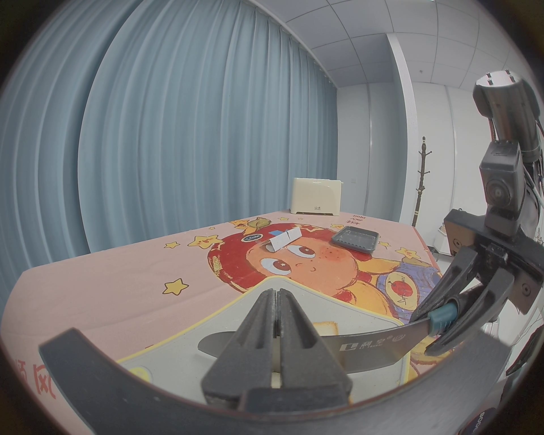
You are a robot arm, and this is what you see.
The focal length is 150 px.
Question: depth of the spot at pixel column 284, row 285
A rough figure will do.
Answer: About 0.20 m.

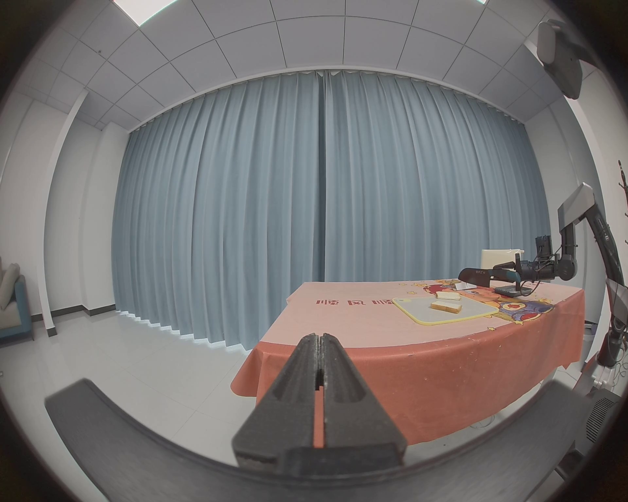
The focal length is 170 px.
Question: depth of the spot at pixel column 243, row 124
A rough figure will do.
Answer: About 1.37 m.

